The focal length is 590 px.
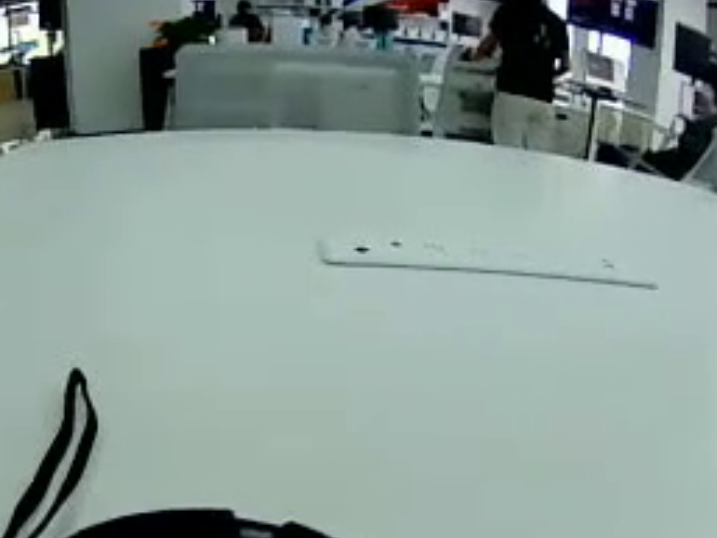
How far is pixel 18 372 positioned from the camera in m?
0.259

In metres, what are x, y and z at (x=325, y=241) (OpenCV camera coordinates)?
(-0.026, -0.022, 0.463)

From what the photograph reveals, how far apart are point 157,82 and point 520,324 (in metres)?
4.512

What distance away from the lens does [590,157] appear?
3332 mm

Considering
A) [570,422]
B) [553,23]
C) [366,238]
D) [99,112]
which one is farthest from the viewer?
[99,112]

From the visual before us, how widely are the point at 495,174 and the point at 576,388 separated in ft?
1.757

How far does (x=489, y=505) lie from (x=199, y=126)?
3.029 feet

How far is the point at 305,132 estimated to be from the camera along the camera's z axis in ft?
3.156

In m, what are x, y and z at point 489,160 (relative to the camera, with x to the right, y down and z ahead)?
(0.207, -0.174, 0.899)

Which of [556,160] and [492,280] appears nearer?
[492,280]

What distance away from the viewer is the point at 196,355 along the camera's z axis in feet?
0.951

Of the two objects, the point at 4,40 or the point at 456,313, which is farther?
the point at 4,40

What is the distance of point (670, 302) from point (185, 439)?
41.2 cm

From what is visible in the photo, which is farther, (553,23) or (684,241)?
(553,23)

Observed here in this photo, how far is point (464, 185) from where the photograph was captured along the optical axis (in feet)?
2.328

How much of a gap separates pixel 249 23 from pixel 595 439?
5776 mm

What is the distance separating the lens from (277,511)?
198 millimetres

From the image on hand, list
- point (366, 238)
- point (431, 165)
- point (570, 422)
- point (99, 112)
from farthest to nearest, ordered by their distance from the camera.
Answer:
point (99, 112) → point (431, 165) → point (366, 238) → point (570, 422)

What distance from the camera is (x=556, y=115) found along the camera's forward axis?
10.233 ft

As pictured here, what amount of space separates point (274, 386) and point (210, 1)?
20.407 ft

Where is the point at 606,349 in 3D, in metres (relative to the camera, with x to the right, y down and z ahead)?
(0.161, 0.043, 0.353)

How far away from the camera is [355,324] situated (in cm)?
33.9

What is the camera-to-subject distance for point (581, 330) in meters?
0.373
